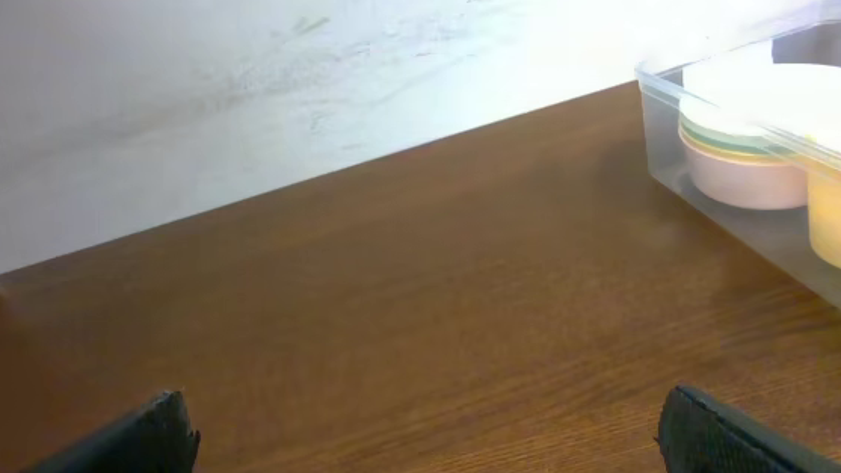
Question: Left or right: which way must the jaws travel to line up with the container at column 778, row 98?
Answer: right

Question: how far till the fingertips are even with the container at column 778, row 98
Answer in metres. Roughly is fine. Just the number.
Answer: 0.30

